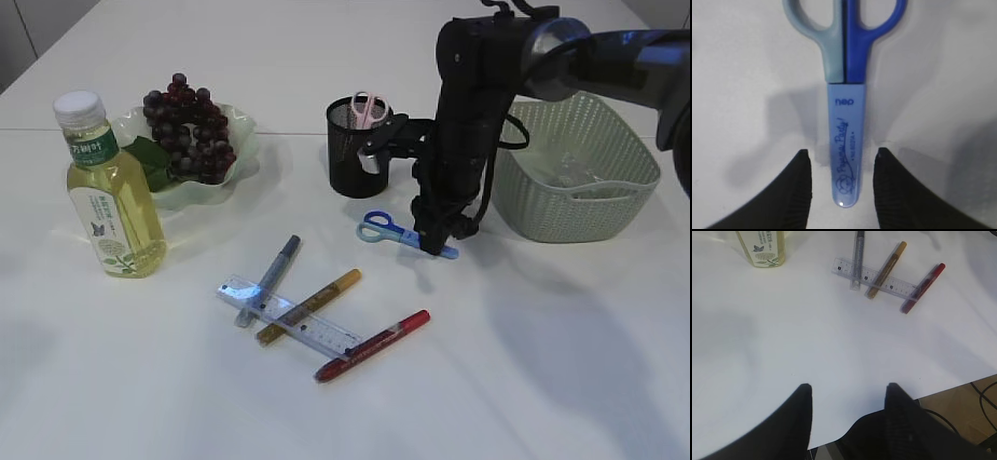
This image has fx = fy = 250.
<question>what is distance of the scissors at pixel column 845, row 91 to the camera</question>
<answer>119 millimetres.</answer>
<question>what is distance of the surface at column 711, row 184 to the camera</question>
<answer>142 millimetres.</answer>
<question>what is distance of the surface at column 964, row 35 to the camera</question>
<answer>115 millimetres.</answer>
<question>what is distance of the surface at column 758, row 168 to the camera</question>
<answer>139 millimetres.</answer>
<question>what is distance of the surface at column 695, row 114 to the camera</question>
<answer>130 millimetres.</answer>
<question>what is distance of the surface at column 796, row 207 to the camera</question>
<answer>88 millimetres.</answer>
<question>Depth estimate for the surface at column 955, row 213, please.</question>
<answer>70 millimetres.</answer>
